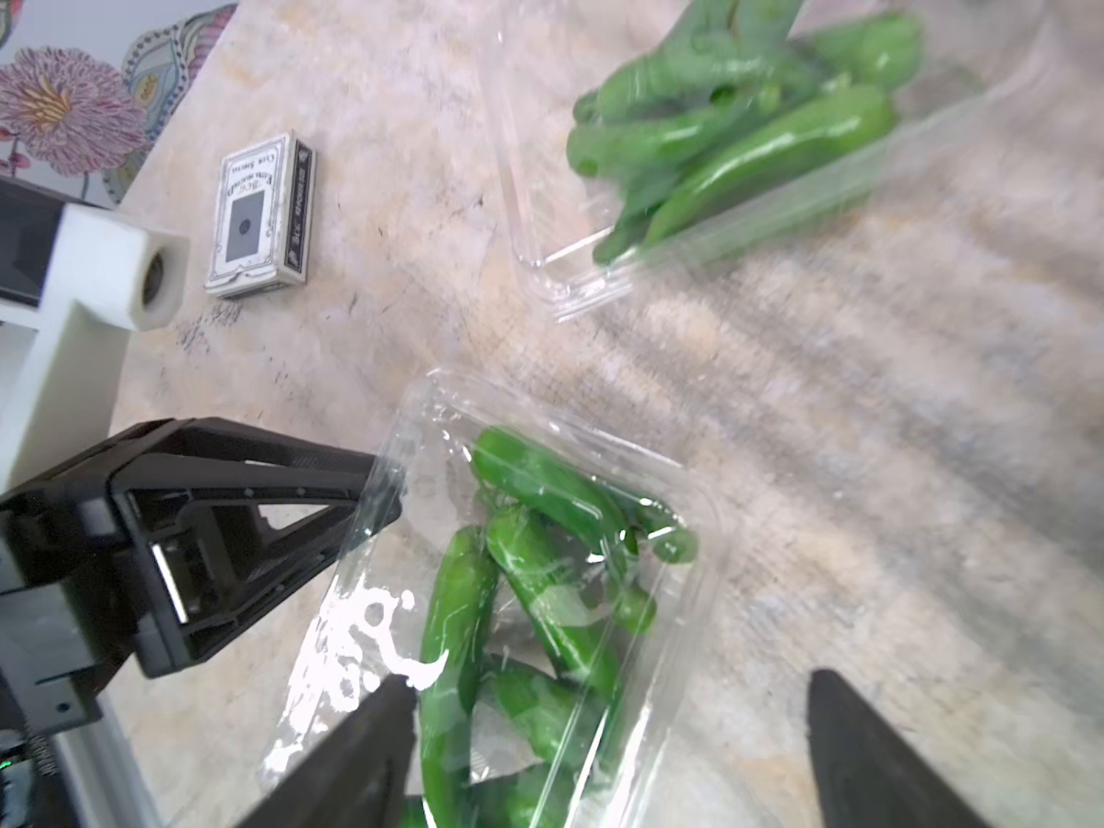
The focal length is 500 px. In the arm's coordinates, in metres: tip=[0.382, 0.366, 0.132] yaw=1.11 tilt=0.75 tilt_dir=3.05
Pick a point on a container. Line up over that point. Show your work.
Container: pixel (367, 630)
Going straight down, the gripper lands at: (701, 626)
Offset right in the picture ~ -0.170 m
Offset up in the picture ~ -0.012 m
Picture right, in the arm's axes = (cos(yaw), sin(yaw)) = (cos(1.11), sin(1.11)) = (0.445, 0.896)
Picture up, in the arm's axes = (-sin(yaw), cos(yaw)) = (-0.896, 0.445)
Move = offset right * picture right + offset up * picture up = -0.170 * (0.445, 0.896) + (-0.012) * (-0.896, 0.445) = (-0.065, -0.158) m
Goal = tip + move = (0.382, 0.366) + (-0.065, -0.158) = (0.317, 0.208) m
Distance to move = sqrt((-0.065)**2 + (-0.158)**2) = 0.171 m
Lined up already (within 0.02 m)? 0.171 >= 0.02, so no
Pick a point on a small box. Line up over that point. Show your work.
Small box: pixel (268, 174)
Going straight down, the gripper lands at: (701, 626)
Offset right in the picture ~ -0.252 m
Offset up in the picture ~ 0.233 m
Picture right, in the arm's axes = (cos(yaw), sin(yaw)) = (cos(1.11), sin(1.11)) = (0.445, 0.896)
Picture up, in the arm's axes = (-sin(yaw), cos(yaw)) = (-0.896, 0.445)
Move = offset right * picture right + offset up * picture up = -0.252 * (0.445, 0.896) + 0.233 * (-0.896, 0.445) = (-0.321, -0.122) m
Goal = tip + move = (0.382, 0.366) + (-0.321, -0.122) = (0.061, 0.244) m
Distance to move = sqrt((-0.321)**2 + (-0.122)**2) = 0.343 m
Lined up already (within 0.02 m)? 0.343 >= 0.02, so no
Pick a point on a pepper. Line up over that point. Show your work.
Pepper: pixel (845, 118)
Going straight down, the gripper lands at: (701, 626)
Offset right in the picture ~ 0.060 m
Offset up in the picture ~ 0.156 m
Picture right, in the arm's axes = (cos(yaw), sin(yaw)) = (cos(1.11), sin(1.11)) = (0.445, 0.896)
Picture up, in the arm's axes = (-sin(yaw), cos(yaw)) = (-0.896, 0.445)
Move = offset right * picture right + offset up * picture up = 0.060 * (0.445, 0.896) + 0.156 * (-0.896, 0.445) = (-0.113, 0.123) m
Goal = tip + move = (0.382, 0.366) + (-0.113, 0.123) = (0.269, 0.489) m
Distance to move = sqrt((-0.113)**2 + 0.123**2) = 0.167 m
Lined up already (within 0.02 m)? 0.167 >= 0.02, so no
